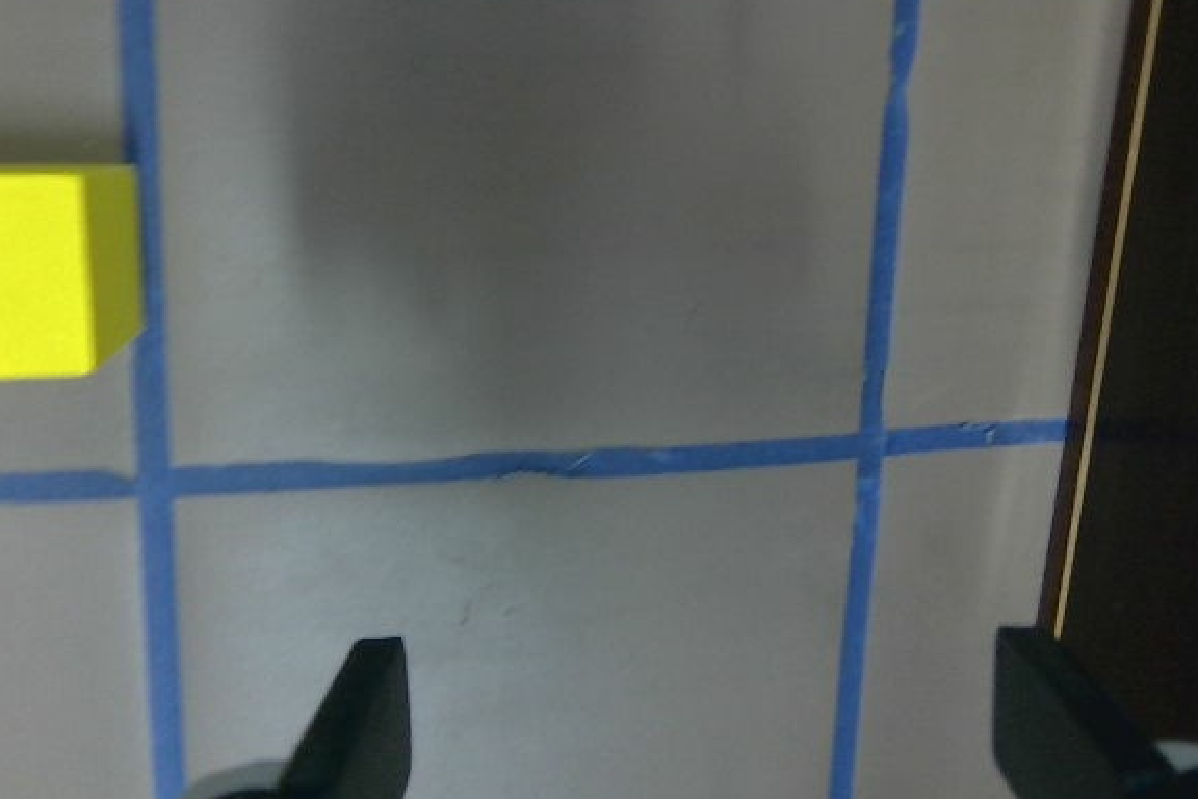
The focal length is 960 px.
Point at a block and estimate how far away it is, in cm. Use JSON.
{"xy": [42, 236], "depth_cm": 23.2}
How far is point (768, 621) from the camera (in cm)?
35.6
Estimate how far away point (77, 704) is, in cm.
30.3
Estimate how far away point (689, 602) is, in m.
0.347
